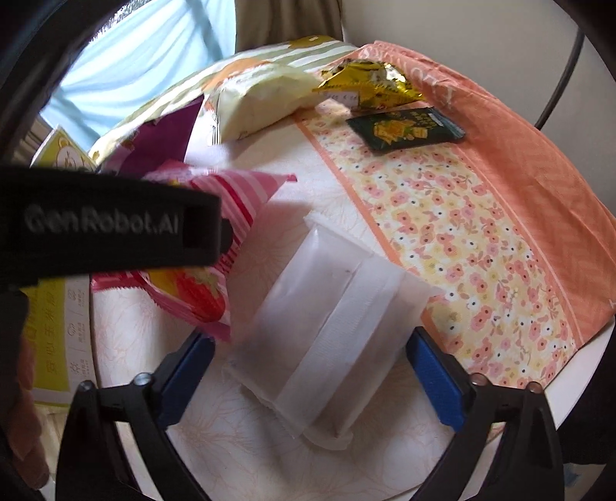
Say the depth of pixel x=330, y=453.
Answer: Looks like 3.8 inches.
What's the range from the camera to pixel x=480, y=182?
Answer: The camera is 5.6 inches from pixel x=480, y=182.
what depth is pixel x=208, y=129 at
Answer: Pixel x=208, y=129 sits about 8.7 inches away.
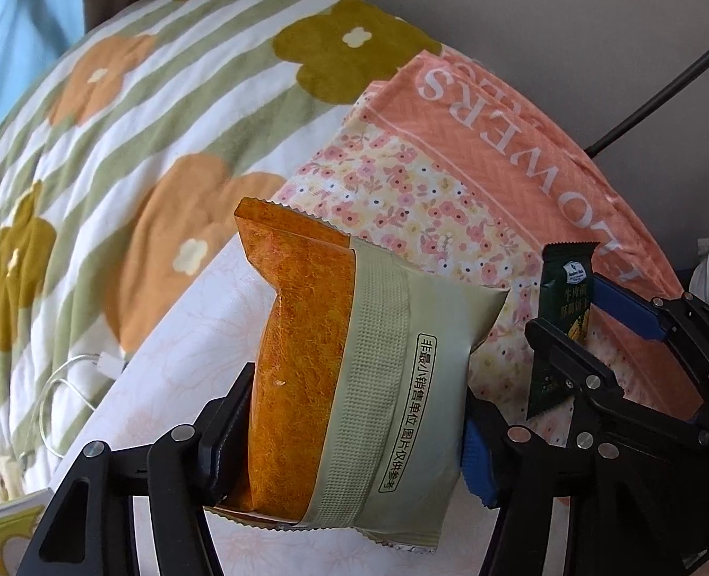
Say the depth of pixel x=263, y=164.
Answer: Looks like 15.4 inches.
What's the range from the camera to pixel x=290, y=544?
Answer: The camera is 5.5 inches from pixel x=290, y=544.
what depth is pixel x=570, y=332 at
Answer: Pixel x=570, y=332 sits about 5.9 inches away.
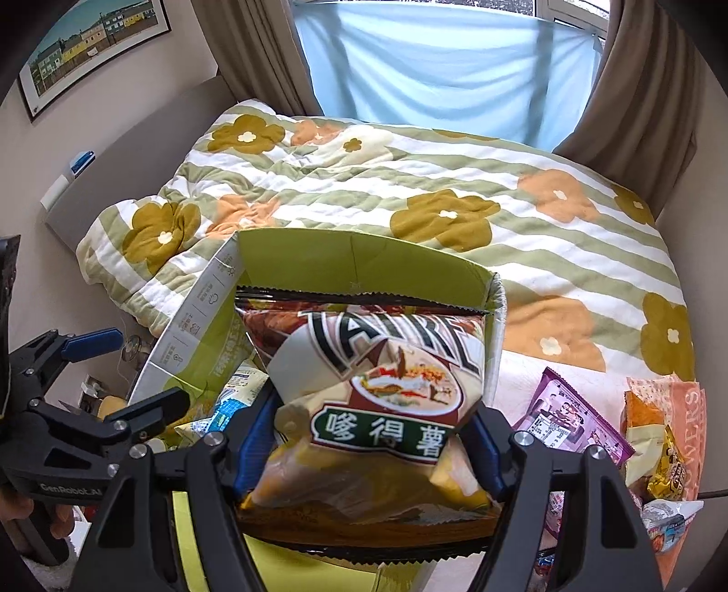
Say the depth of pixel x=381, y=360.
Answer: Looks like 3.2 inches.
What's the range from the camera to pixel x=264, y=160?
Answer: The camera is 33.0 inches from pixel x=264, y=160.
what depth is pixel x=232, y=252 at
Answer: Pixel x=232, y=252 sits about 9.9 inches away.
